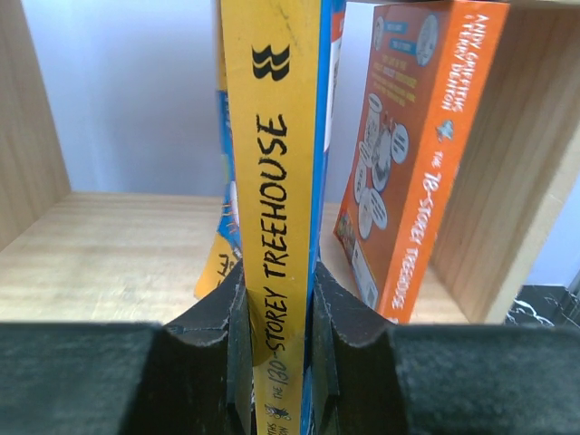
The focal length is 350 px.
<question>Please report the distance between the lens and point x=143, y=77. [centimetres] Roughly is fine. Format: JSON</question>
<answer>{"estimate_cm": 42}</answer>
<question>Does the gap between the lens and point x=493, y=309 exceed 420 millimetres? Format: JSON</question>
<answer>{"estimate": false}</answer>
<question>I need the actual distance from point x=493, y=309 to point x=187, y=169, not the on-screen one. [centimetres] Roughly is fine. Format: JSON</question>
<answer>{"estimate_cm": 40}</answer>
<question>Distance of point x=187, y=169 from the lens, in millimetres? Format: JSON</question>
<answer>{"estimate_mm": 487}</answer>
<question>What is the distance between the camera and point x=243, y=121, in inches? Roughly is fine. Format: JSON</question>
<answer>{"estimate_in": 3}</answer>
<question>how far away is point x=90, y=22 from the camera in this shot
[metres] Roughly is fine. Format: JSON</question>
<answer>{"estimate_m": 0.39}</answer>
